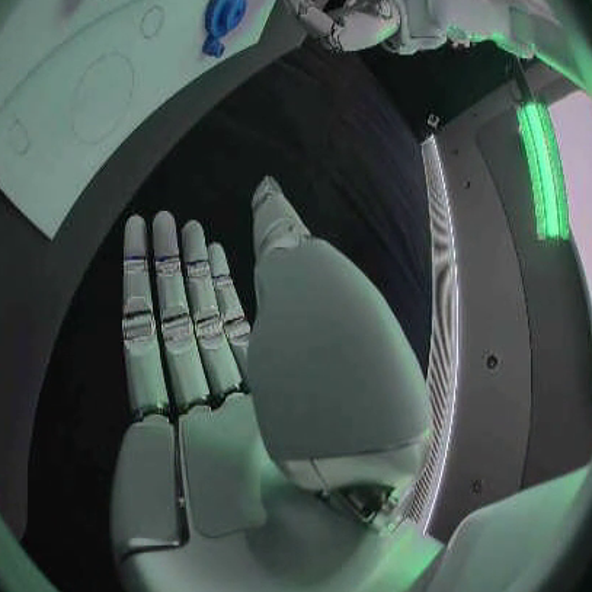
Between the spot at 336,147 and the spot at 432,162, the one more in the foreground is the spot at 336,147.
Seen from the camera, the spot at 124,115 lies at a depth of 0.10 metres.
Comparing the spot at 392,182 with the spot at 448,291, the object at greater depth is the spot at 448,291.
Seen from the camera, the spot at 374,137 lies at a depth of 1.22 metres.
